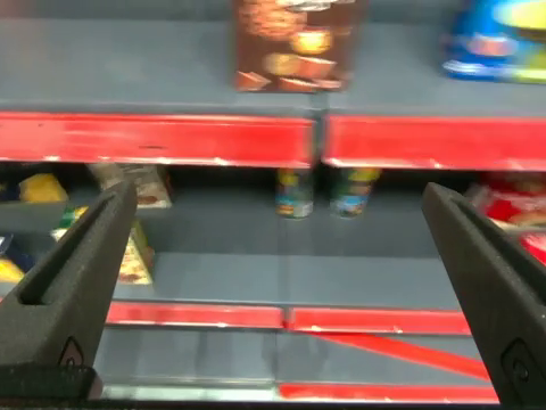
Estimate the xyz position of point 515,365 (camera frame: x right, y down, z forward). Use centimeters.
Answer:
(5.2, 3.4, 8.2)

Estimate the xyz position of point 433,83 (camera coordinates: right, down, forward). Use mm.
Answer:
(138, -104, 326)

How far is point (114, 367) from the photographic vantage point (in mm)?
863

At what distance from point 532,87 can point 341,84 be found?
0.160 m

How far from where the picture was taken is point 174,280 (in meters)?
0.621

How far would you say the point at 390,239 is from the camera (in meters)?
0.671

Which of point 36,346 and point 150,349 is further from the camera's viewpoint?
point 150,349

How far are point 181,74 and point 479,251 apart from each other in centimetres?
29.0

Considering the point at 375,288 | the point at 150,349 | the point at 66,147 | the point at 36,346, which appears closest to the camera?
the point at 36,346

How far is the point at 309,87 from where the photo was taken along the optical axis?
12.32 inches

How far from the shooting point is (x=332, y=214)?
69.9 centimetres

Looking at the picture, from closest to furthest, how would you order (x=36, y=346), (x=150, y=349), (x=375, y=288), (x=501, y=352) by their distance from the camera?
(x=36, y=346) < (x=501, y=352) < (x=375, y=288) < (x=150, y=349)

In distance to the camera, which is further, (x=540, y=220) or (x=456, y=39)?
(x=540, y=220)

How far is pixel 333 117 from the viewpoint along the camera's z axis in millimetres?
307

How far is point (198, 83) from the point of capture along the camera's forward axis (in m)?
0.316

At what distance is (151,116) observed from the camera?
0.292 meters

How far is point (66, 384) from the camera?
0.059 meters

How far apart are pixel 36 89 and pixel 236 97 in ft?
0.546

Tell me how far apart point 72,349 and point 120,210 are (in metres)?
0.042

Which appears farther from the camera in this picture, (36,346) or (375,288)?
(375,288)

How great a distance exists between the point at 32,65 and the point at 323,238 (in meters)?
0.499

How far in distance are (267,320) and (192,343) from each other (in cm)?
36.5

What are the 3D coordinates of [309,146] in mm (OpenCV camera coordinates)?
(31, -50, 318)
